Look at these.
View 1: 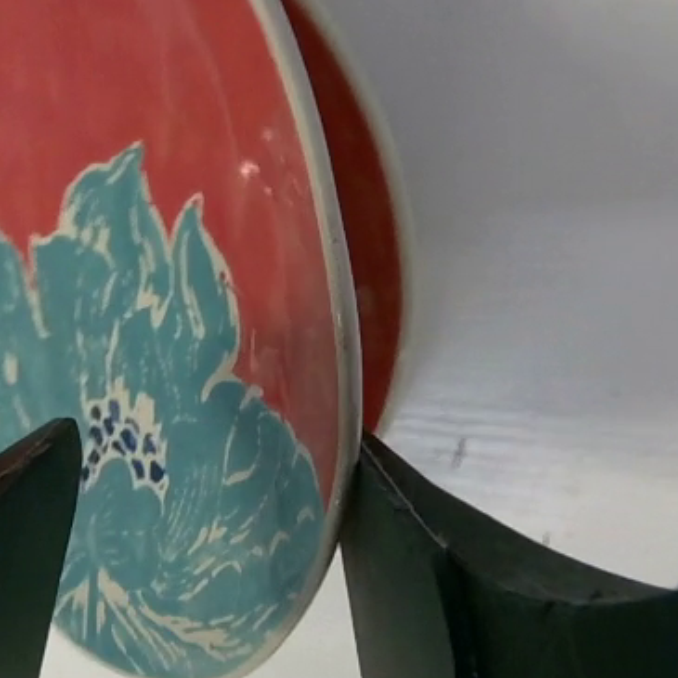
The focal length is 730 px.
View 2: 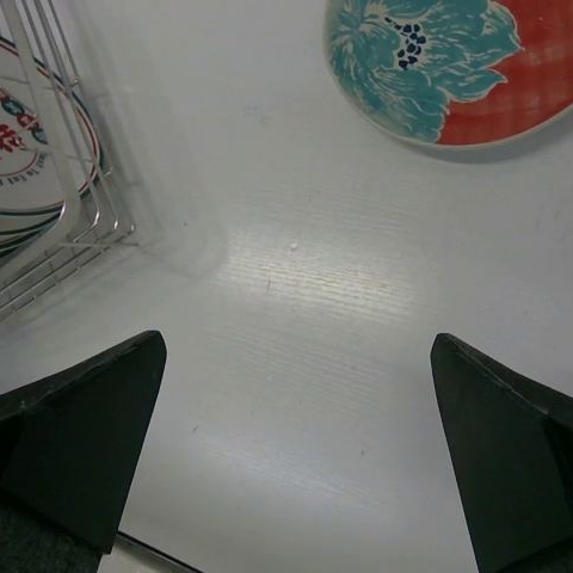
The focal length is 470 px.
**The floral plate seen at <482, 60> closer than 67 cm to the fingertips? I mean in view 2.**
Yes

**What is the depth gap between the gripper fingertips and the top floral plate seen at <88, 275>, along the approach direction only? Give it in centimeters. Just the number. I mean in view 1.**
6

